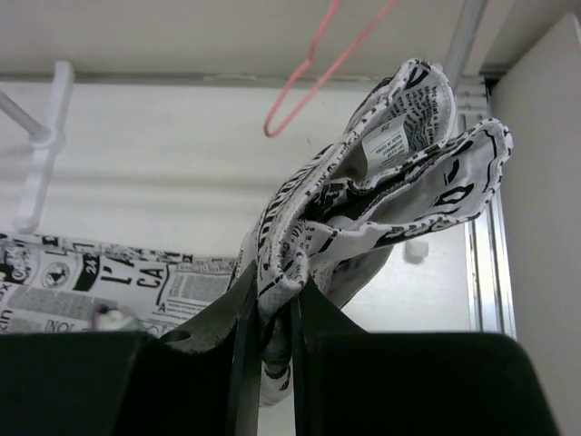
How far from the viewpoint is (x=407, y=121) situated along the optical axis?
155 millimetres

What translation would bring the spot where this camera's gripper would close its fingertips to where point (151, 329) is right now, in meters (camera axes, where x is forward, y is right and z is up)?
(0.377, -0.203, -0.141)

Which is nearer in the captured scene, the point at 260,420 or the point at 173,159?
the point at 260,420

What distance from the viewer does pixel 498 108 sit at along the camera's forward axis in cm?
65.5

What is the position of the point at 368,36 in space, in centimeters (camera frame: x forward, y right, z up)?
(62.0, 13.2, 32.0)

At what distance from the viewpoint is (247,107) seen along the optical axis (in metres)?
0.69

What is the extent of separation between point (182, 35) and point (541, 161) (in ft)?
2.10

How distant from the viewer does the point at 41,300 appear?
1.891 ft

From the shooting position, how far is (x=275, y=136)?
0.66 metres

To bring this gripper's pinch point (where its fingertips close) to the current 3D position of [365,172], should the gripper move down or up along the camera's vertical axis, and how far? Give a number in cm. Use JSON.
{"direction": "up", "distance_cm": 4.0}

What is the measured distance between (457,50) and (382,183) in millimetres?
345

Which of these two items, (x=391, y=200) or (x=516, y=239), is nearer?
(x=391, y=200)

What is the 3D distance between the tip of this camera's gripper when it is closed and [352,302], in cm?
41.0

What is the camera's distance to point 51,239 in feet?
2.01

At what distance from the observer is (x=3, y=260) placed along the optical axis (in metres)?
0.60

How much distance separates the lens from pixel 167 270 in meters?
0.58

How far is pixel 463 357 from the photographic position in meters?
0.03

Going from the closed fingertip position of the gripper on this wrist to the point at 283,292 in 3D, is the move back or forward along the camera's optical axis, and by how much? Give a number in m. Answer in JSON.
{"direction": "back", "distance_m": 0.049}

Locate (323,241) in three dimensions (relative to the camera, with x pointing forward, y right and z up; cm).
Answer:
(12.8, 1.1, -0.7)

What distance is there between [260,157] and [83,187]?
327 millimetres

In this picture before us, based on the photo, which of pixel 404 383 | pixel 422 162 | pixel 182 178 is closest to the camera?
pixel 404 383

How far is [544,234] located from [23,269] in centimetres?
82.1

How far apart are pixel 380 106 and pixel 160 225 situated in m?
0.54

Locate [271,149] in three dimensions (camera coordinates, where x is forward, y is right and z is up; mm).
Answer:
(647, -37, 128)

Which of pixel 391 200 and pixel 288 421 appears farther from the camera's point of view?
pixel 391 200

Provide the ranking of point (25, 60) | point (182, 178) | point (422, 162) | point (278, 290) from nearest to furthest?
point (278, 290), point (422, 162), point (182, 178), point (25, 60)

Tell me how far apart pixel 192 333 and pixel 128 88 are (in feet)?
2.58
